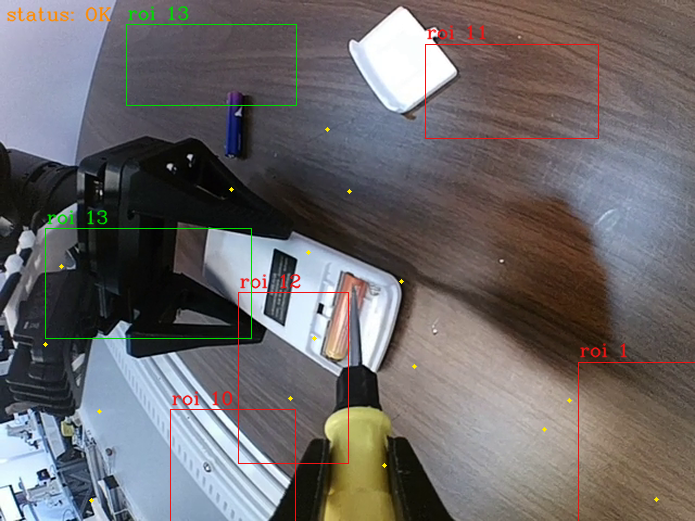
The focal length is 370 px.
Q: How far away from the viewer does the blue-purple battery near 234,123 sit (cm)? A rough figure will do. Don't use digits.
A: Twenty-two centimetres
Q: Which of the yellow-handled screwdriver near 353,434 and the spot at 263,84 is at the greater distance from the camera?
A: The spot at 263,84
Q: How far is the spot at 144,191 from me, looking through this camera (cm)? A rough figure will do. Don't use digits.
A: Fourteen centimetres
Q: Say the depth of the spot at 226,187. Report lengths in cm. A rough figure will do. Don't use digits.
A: Eighteen centimetres
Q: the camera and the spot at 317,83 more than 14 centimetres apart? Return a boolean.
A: True
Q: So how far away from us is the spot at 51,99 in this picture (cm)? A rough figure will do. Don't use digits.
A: Forty-four centimetres
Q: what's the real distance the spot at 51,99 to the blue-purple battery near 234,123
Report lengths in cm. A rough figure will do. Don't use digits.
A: Fifty-three centimetres
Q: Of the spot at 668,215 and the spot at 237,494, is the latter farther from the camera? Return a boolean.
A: True
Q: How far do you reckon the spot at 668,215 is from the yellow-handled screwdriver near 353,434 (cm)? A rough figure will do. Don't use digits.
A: Thirteen centimetres
